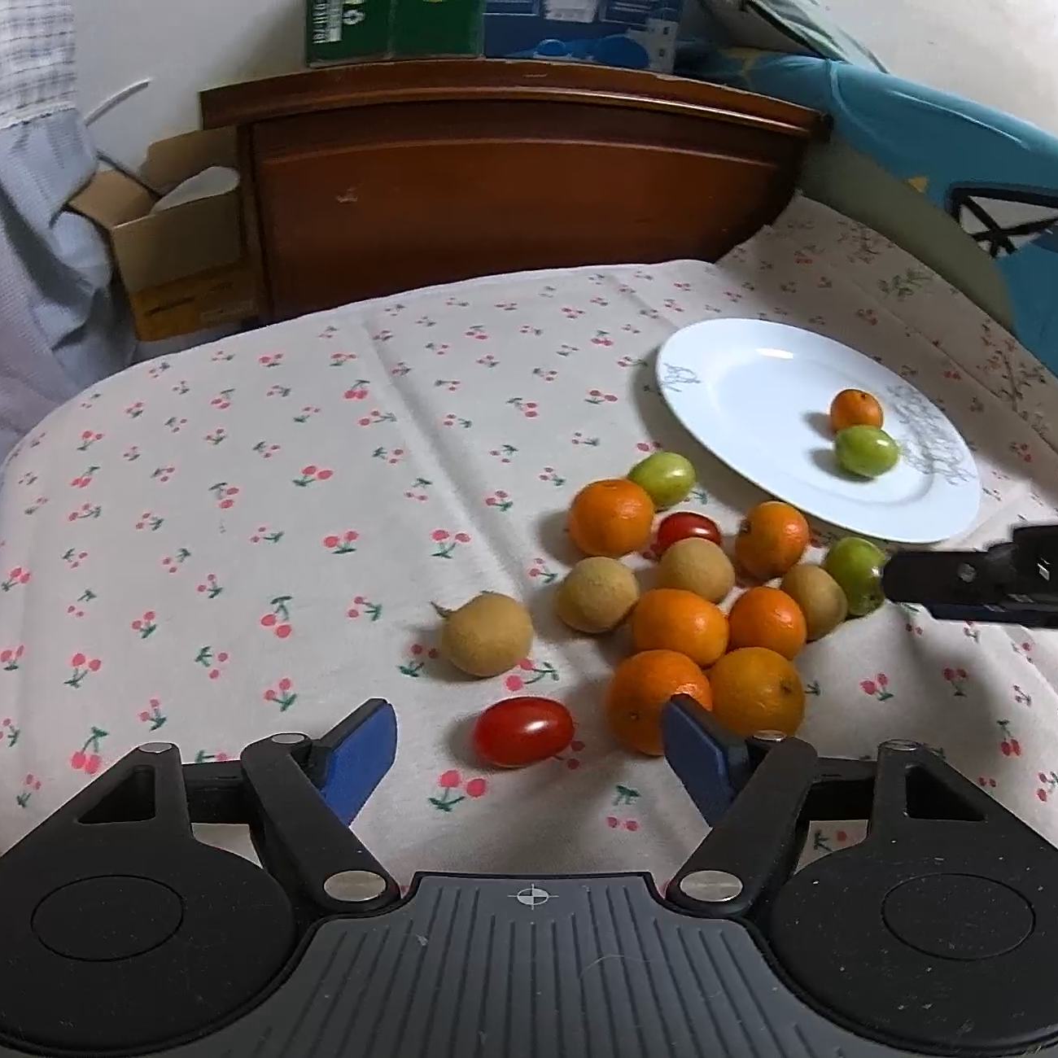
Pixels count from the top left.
Does reaching the green fruit at pixel (666, 475) with the camera take a longer move than reaching the small red tomato at pixel (517, 732)?
yes
If the gripper always grabs whichever remaining object is closest to the camera, would it grab the green fruit at pixel (666, 475) later than the small red tomato at pixel (517, 732)?
yes
Scanning the photo bottom row first and moving up, which gets encountered earlier, the green fruit at pixel (666, 475) or the small red tomato at pixel (517, 732)?
the small red tomato
To slide the cardboard box at pixel (182, 262) to the horizontal centre of the photo, which way should it move, left or right?
right
